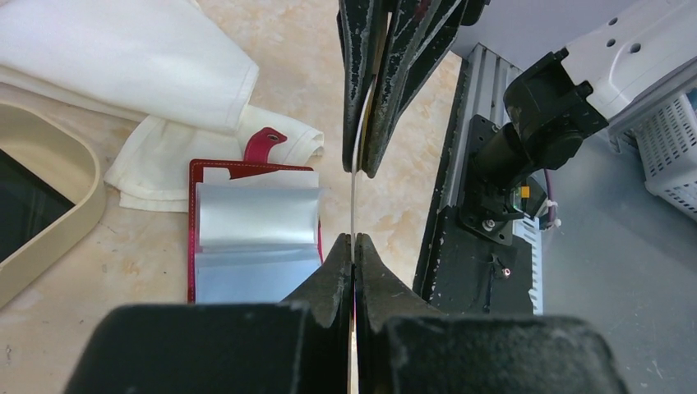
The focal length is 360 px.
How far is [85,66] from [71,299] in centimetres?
17.4

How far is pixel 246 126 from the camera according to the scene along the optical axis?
0.317m

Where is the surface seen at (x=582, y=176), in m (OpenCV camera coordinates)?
(0.348, -0.032, 0.537)

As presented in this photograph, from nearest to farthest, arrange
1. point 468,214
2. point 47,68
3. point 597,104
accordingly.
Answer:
point 47,68 < point 597,104 < point 468,214

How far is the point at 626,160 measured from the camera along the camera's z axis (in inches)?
24.61

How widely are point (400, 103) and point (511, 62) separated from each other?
61.1 centimetres

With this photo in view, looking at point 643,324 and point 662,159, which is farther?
point 662,159

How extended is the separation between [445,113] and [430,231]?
195 millimetres

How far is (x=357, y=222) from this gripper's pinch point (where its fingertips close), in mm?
186

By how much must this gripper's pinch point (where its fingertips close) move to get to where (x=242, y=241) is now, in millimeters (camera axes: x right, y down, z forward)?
(-85, 15, 120)

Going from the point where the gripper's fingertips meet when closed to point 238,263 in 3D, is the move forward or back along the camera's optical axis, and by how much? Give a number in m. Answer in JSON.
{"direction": "forward", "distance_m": 0.114}

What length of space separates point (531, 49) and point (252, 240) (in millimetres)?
599

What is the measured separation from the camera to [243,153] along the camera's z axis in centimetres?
30.6

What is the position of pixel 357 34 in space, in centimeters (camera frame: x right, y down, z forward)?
(0.1, -5.0, 10.9)

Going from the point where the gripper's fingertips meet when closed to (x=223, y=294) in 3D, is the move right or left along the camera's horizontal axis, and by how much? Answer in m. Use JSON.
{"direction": "left", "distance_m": 0.091}

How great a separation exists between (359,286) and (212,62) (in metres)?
0.311

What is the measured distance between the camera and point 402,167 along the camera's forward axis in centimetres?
39.8

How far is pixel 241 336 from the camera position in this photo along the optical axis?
3.2 cm

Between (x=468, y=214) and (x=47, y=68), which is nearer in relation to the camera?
(x=47, y=68)

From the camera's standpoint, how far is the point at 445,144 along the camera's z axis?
45.1 cm

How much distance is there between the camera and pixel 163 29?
331 mm

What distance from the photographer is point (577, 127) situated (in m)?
0.326

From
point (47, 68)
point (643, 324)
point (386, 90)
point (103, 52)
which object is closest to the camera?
point (386, 90)

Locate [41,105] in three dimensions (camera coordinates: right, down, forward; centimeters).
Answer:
(-24.3, -7.1, 27.3)

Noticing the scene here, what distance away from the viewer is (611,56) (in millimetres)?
295

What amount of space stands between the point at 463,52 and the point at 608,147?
308mm
